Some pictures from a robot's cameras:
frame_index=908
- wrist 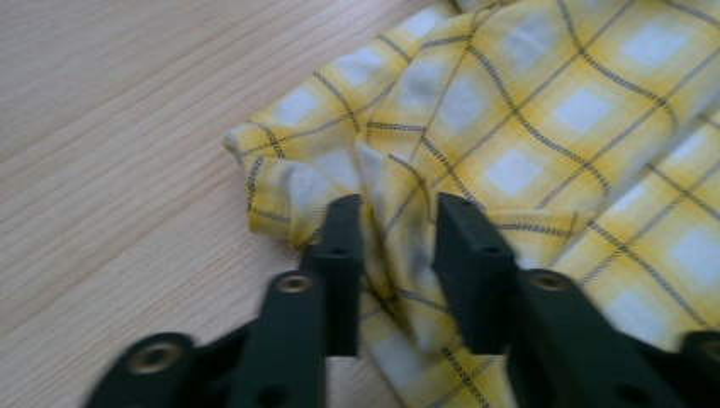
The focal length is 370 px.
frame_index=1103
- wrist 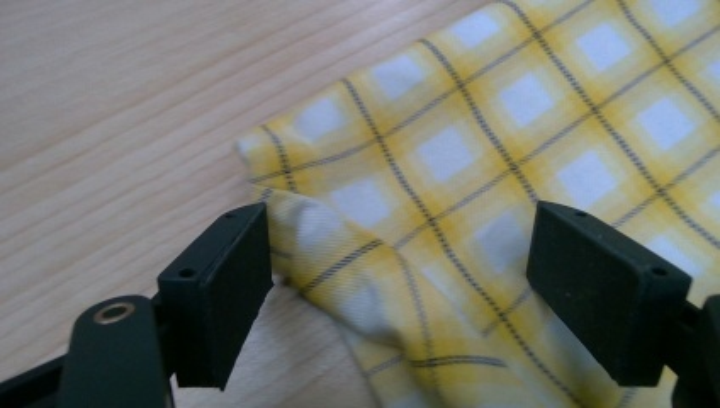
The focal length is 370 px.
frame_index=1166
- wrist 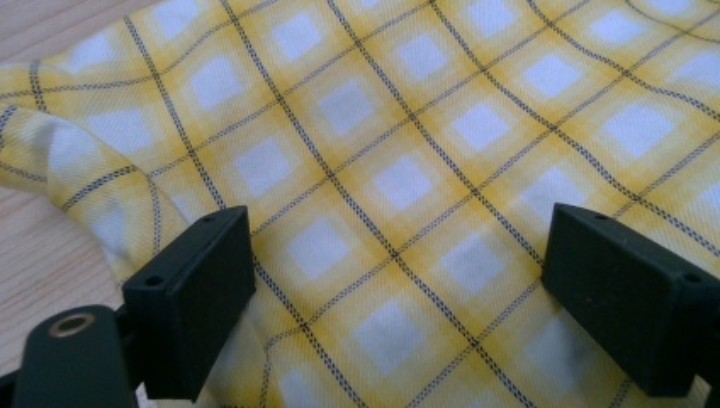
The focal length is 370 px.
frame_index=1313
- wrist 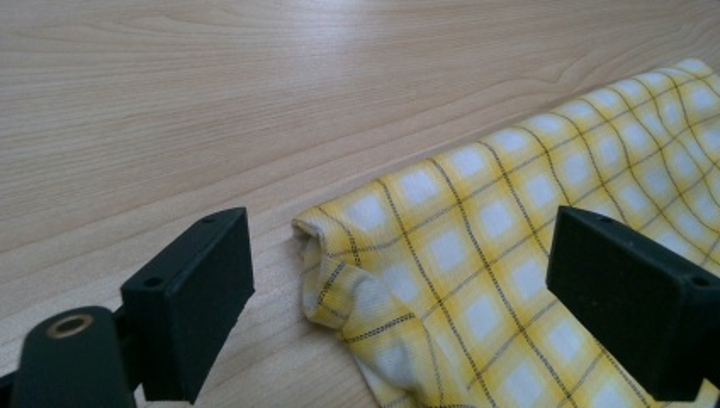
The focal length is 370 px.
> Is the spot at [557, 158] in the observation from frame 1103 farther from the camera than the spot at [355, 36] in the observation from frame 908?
no
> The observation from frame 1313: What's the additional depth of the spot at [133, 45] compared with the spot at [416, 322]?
about 47 mm
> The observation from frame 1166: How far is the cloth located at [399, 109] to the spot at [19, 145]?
about 111 mm
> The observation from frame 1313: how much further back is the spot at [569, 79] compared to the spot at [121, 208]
about 123 mm
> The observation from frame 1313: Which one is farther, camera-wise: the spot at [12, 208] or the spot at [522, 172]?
the spot at [522, 172]
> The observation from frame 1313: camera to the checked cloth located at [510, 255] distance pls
about 161 mm
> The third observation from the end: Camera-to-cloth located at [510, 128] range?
about 127 mm
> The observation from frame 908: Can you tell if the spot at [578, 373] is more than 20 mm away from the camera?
yes
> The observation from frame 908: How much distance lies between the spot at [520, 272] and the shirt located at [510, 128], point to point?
about 61 mm
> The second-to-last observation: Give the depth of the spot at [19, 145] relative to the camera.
about 97 mm
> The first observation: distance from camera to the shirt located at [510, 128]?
about 116 mm
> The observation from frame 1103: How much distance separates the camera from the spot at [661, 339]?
about 64 mm
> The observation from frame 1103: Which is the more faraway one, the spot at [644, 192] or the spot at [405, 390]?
the spot at [644, 192]
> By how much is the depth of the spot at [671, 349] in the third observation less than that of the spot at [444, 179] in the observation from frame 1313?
98 mm
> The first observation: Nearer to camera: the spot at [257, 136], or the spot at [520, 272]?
the spot at [520, 272]
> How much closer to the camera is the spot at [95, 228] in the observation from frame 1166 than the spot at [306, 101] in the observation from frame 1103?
42 mm
